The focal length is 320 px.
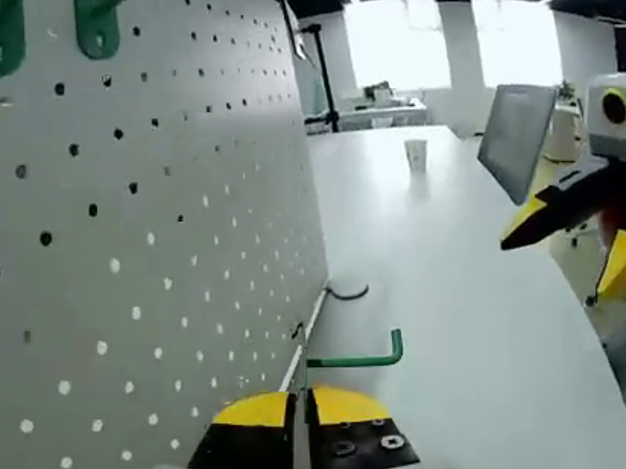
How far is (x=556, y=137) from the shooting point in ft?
12.246

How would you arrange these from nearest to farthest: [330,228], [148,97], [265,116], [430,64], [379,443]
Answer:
[379,443] → [148,97] → [265,116] → [330,228] → [430,64]

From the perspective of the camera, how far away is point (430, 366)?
28.9 centimetres

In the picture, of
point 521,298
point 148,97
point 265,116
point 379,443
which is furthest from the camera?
point 521,298

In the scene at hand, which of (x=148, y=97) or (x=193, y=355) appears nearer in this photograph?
(x=148, y=97)

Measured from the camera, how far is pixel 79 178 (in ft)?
0.332

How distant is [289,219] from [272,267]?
6.2 cm

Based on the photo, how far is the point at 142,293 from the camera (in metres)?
0.134

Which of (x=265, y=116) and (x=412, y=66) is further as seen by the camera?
(x=412, y=66)

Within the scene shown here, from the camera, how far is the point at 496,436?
199 mm

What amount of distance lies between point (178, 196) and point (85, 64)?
0.285 feet

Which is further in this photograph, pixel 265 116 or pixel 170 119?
pixel 265 116

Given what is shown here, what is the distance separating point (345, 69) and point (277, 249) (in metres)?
5.502

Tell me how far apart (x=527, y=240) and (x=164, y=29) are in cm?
26.6

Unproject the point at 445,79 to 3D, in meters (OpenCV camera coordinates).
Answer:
(2.385, -2.742, 4.892)

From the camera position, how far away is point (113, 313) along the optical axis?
0.116 metres

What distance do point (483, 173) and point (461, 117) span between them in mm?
5136

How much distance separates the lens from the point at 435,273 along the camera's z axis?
1.422 ft

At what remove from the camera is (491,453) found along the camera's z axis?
7.32 inches

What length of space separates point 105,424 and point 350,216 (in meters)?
0.604

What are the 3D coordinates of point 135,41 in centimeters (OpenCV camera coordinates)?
(-8.6, -9.7, 12.1)

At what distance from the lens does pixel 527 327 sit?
0.301m

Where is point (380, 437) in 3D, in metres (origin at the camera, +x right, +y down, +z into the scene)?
(0.018, 0.051, 0.068)
